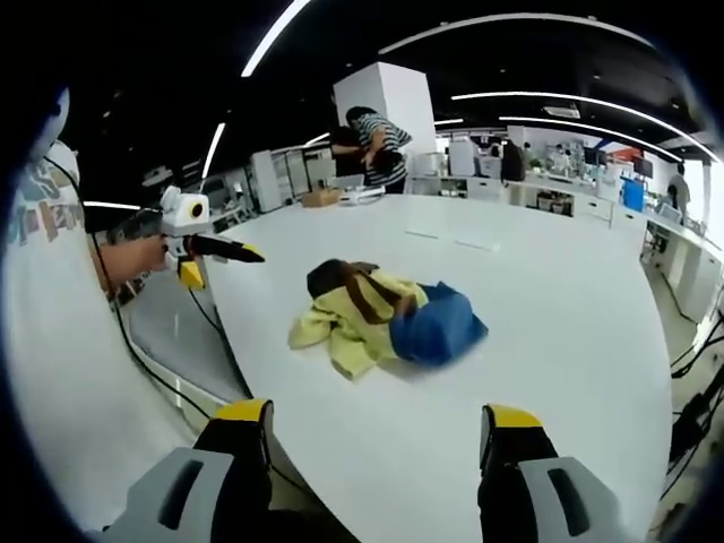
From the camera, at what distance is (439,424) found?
19.9 centimetres

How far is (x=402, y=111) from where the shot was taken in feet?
8.21

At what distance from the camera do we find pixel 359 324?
0.33 meters

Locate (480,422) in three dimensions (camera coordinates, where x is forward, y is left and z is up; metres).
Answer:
(0.191, -0.106, -0.125)

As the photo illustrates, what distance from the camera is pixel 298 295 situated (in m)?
0.46

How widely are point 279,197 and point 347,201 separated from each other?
4.99 metres

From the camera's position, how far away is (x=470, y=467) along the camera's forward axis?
0.15m

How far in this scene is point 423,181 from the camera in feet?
9.07

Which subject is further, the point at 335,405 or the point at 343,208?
the point at 343,208

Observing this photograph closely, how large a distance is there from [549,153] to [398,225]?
5810 millimetres

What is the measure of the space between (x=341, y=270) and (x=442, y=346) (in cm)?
16.7

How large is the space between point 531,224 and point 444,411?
0.75 m

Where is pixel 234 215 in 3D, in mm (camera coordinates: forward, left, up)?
(4665, 3138, 1803)

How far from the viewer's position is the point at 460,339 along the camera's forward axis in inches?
10.98

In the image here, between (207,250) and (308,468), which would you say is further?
(207,250)

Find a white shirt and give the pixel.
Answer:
(45, 362)

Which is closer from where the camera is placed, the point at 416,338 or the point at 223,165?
the point at 416,338

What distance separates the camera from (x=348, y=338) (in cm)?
32.7
